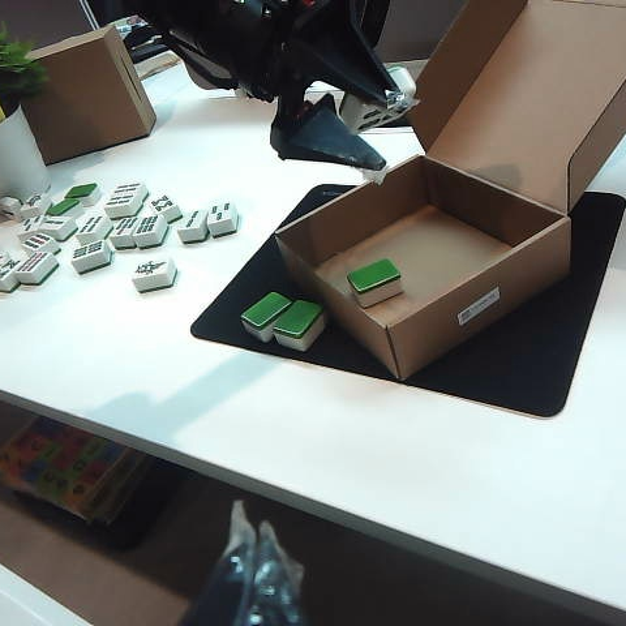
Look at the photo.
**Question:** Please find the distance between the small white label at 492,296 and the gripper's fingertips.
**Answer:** about 16.6 in

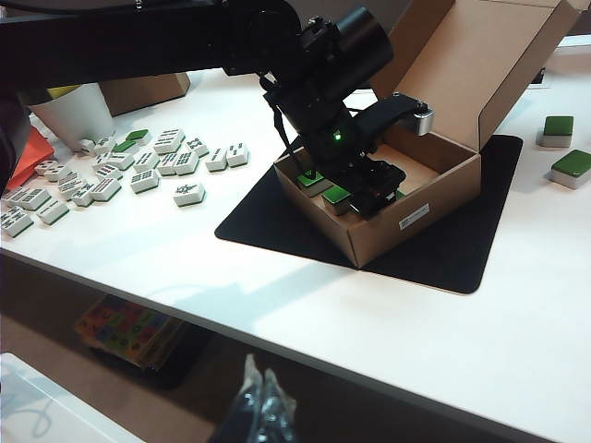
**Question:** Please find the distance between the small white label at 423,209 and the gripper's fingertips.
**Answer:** about 16.4 in

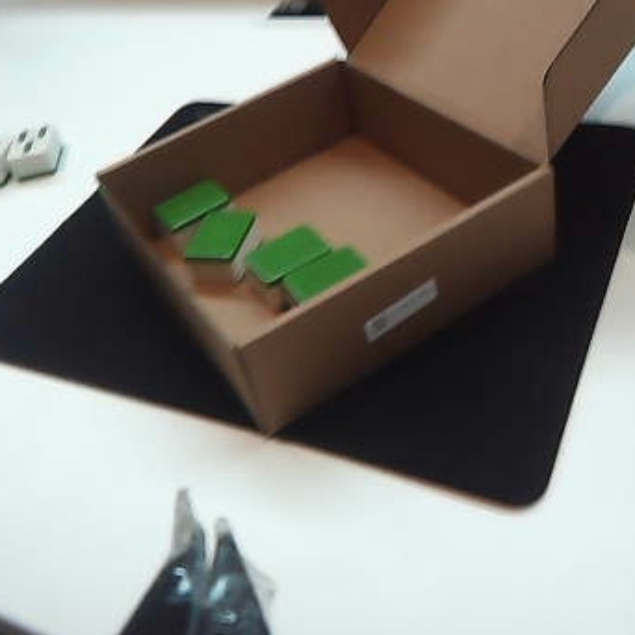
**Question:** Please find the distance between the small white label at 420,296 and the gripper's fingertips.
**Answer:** about 12.8 in

